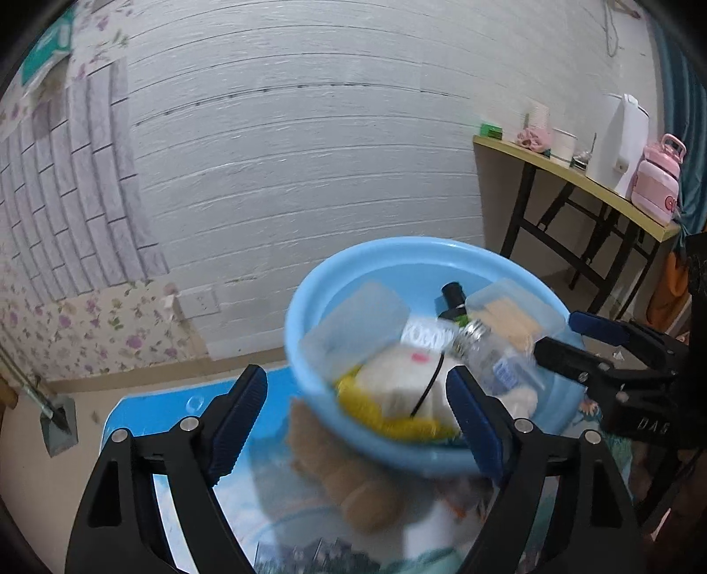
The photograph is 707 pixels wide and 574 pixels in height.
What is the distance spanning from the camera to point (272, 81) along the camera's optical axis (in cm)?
41.7

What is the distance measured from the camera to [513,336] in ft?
0.681

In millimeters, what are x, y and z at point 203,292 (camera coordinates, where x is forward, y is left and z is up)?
(669, 420, 6)

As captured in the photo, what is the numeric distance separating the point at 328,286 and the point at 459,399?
17.4cm

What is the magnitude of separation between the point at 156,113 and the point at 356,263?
1.824 ft

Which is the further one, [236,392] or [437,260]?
[437,260]

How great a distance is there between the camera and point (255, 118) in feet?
1.505

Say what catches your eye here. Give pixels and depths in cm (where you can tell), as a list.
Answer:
- white plush toy (398, 384): 13.4 cm
- printed mat (190, 411)
- frosted flat case (354, 327)

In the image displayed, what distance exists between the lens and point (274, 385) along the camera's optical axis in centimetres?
25.5

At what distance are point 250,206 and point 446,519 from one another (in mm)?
659

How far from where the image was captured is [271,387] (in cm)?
25.2

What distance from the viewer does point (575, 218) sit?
98.5cm

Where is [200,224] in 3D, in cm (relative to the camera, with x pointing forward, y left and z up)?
(56.1, 36.9, 16.9)

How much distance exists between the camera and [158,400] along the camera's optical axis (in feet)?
0.734

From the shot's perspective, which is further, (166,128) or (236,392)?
(166,128)

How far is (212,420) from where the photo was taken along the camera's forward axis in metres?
0.070

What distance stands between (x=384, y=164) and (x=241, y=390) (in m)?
0.657

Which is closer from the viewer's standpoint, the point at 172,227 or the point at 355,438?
the point at 355,438
